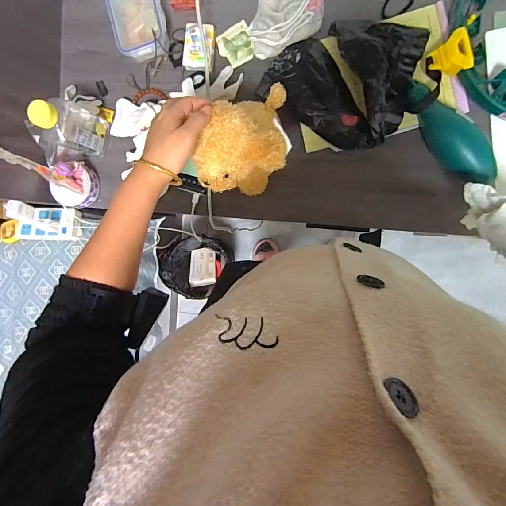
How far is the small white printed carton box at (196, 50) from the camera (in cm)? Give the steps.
Opposite edges: (197, 23), (192, 71)
Physical size ≈ 9.2 cm
Size in pixels = √((197 − 192)² + (71 − 23)²) = 48 px
Focal length ≈ 310 px
Depth = focal length × physical size ÷ size in pixels = 310 × 9.2 ÷ 48 = 59.4 cm
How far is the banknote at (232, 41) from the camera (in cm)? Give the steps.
Opposite edges: (227, 29), (246, 62)
Physical size ≈ 7.2 cm
Size in pixels = √((246 − 227)² + (62 − 29)²) = 38 px
Depth = focal length × physical size ÷ size in pixels = 310 × 7.2 ÷ 38 = 58.7 cm
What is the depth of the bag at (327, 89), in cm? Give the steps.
Opposite edges: (257, 86), (411, 85)
Physical size ≈ 26.4 cm
Size in pixels = √((411 − 257)² + (86 − 85)²) = 154 px
Depth = focal length × physical size ÷ size in pixels = 310 × 26.4 ÷ 154 = 53.1 cm
